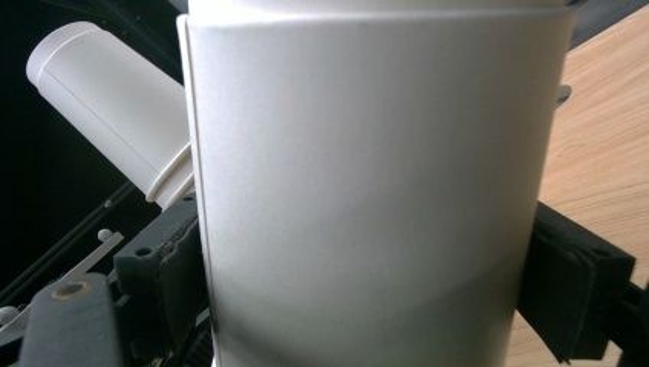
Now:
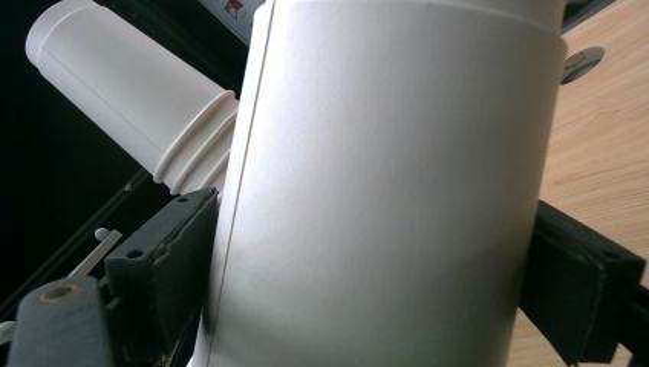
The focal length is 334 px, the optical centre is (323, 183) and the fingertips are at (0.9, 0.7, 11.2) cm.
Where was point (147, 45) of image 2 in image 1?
[146, 68]
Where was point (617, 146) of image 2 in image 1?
[585, 176]
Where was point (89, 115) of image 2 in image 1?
[85, 134]
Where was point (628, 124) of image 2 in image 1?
[594, 157]
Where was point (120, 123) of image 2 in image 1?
[116, 142]
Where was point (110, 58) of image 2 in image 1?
[110, 80]
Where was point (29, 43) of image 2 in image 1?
[30, 65]
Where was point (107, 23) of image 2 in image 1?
[108, 47]
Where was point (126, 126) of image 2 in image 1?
[122, 145]
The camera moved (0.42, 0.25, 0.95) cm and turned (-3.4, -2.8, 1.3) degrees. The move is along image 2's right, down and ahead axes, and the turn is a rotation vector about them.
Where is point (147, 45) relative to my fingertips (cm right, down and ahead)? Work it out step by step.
In image 1: (146, 68)
Lens distortion: small
Corrected for the turn = (146, 68) rotated by (3.4, 2.8, -1.3) degrees = (160, 52)
Shift in x = 160 − 147 = 13 px
Pixels from centre = 160 − 323 = -163 px
Depth = (focal length × move right − pixels from centre × move ahead) ÷ shift = (334 × 0.42 − (-163) × 0.95) ÷ 13 = (140.28 − (-154.85)) ÷ 13 = 295.13 ÷ 13 = 22.7 cm
Right of the camera ≈ -12.1 cm
Down from the camera ≈ -9.5 cm
Offset = (right, down, depth) − fingertips = (-12.1, -9.5, 22.7) − (0.9, 0.7, 11.2) = (-13.0, -10.2, 11.5) cm
Between the fingers? no
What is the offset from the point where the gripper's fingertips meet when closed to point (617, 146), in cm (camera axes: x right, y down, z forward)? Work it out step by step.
In image 1: (585, 176)
Lens distortion: small
Corrected for the turn = (585, 176) rotated by (3.4, 2.8, -1.3) degrees = (613, 149)
Shift in x = 613 − 617 = -4 px, too small to triangulate
Depth ≈ 24.0 cm
Right of the camera ≈ 21.4 cm
Down from the camera ≈ -2.7 cm
Offset = (right, down, depth) − fingertips = (21.4, -2.7, 24.0) − (0.9, 0.7, 11.2) = (20.5, -3.4, 12.8) cm
Between the fingers? no
